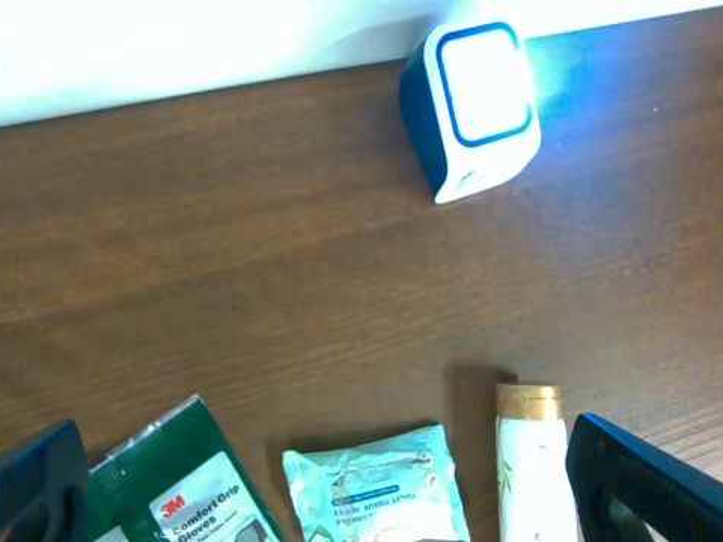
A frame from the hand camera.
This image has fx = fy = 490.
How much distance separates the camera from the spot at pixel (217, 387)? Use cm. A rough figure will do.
Roughly 36 cm

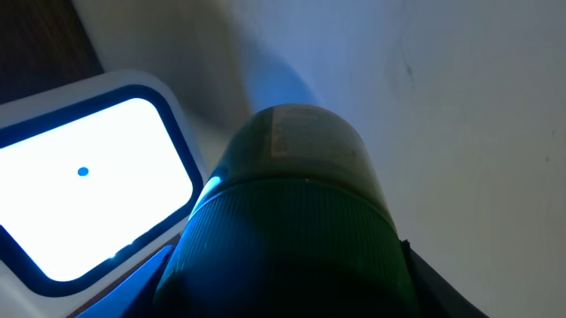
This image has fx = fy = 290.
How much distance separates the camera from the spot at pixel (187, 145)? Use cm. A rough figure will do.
Roughly 15 cm

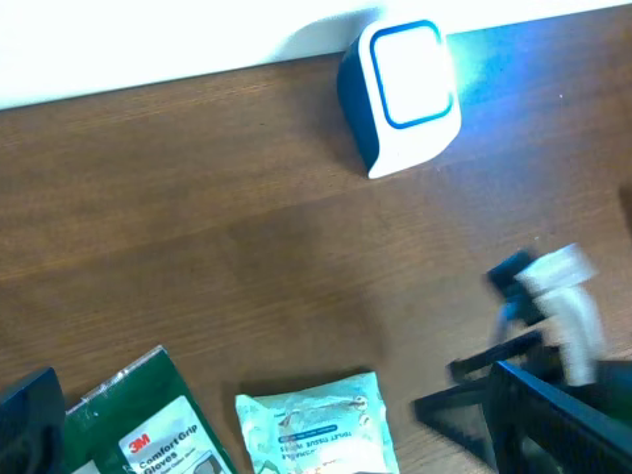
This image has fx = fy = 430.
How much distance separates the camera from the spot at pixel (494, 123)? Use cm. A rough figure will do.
Roughly 50 cm

